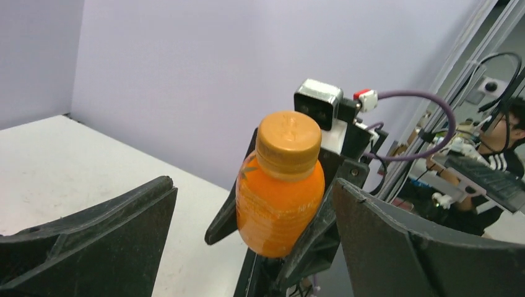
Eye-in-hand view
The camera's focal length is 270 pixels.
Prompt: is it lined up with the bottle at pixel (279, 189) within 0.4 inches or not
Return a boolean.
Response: false

